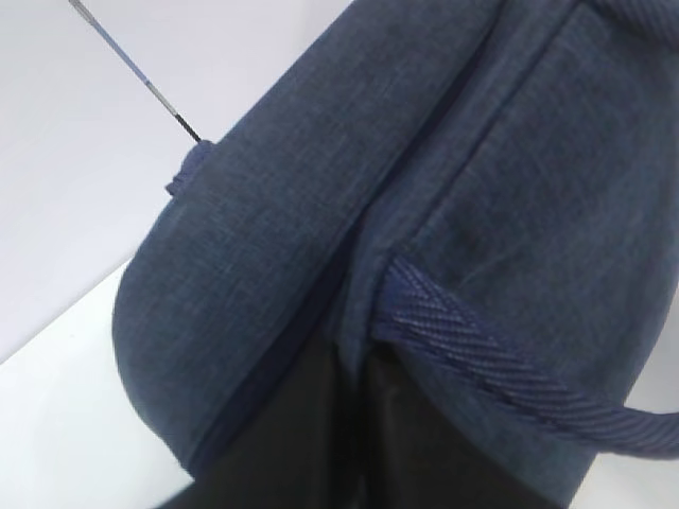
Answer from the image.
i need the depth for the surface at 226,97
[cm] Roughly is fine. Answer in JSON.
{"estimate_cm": 40}
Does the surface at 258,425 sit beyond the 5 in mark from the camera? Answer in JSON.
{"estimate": false}
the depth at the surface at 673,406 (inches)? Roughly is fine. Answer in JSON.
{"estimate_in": 10}
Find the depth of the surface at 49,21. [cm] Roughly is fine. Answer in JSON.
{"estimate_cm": 32}
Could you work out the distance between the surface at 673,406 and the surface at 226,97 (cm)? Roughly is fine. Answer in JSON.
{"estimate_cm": 34}
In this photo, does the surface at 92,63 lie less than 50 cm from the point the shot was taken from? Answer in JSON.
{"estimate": true}
